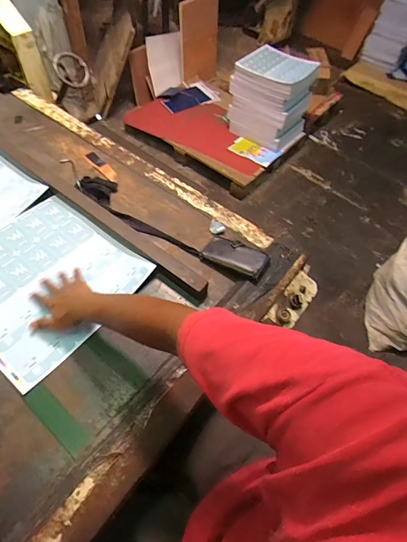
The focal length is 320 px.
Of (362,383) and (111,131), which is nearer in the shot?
(362,383)

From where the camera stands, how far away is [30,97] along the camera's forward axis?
1152mm

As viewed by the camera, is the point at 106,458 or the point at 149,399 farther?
the point at 149,399

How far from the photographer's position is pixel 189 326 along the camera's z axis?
38.9 centimetres

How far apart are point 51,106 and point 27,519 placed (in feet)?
3.880

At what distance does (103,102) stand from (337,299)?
2.270m

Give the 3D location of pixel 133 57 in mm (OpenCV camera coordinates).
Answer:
(-523, -1591, 2353)

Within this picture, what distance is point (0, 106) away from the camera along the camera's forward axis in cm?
107.1

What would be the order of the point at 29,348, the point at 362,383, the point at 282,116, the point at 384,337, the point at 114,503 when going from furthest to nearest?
the point at 282,116
the point at 384,337
the point at 29,348
the point at 114,503
the point at 362,383

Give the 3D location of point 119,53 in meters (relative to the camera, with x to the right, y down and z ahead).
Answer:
(-0.603, -1.561, 2.262)

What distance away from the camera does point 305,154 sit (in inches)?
92.32

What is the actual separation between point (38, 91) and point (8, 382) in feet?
3.674

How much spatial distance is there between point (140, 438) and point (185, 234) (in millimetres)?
482

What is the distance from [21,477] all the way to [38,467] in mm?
26

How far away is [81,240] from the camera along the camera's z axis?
2.574 ft

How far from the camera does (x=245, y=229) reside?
0.848m

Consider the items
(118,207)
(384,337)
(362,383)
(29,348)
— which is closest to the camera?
(362,383)

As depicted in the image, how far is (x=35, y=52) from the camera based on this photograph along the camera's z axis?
112.5 centimetres

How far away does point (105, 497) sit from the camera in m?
0.496

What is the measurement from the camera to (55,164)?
3.099 feet

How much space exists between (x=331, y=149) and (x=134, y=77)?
5.261 ft

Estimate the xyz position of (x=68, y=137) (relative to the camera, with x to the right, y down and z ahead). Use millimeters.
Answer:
(-440, -436, 1028)
